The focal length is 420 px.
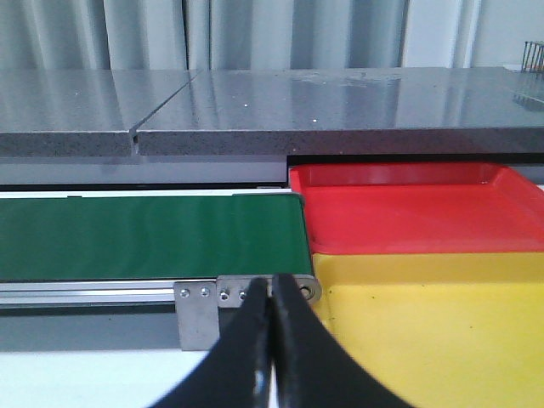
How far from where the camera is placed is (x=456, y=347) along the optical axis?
0.346 m

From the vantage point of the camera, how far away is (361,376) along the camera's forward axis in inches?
2.69

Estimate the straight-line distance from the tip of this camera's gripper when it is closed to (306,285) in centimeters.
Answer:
21.5

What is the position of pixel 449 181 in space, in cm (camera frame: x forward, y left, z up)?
(64.0, -27.4, 1.9)

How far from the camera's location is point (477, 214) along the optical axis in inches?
21.93

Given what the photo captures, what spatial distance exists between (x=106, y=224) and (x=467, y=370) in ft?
1.107

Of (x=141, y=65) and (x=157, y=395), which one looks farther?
(x=141, y=65)

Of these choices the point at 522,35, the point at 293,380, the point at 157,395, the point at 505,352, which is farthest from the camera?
the point at 522,35

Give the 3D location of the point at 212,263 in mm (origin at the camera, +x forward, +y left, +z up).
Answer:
(345, 47, -57)

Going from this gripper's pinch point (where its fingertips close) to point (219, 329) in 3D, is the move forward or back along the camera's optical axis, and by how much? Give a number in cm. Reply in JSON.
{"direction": "forward", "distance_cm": 23.1}

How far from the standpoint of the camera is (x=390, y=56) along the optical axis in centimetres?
121.8

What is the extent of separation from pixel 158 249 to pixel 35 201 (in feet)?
0.606

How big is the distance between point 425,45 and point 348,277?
976 millimetres

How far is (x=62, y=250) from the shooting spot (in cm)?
36.6

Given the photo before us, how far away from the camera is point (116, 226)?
1.323ft

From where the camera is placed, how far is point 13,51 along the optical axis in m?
1.219

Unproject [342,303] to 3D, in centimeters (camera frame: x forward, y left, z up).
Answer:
(39.9, -6.9, -10.4)

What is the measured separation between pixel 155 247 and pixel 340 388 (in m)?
0.323

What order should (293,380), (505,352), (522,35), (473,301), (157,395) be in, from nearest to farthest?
(293,380)
(157,395)
(505,352)
(473,301)
(522,35)

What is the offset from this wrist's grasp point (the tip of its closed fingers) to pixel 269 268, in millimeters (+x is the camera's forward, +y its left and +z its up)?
(221, 3, -28)

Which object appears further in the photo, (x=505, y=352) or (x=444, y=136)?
(x=444, y=136)

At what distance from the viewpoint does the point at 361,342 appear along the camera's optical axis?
1.158 feet

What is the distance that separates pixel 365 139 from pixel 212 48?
70.0cm

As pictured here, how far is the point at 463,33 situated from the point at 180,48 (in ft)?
2.548

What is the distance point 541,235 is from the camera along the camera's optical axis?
0.508 m

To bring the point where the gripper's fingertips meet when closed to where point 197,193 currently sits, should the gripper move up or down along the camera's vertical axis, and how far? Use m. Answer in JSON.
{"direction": "up", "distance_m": 0.033}

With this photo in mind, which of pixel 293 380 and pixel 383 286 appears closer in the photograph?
pixel 293 380
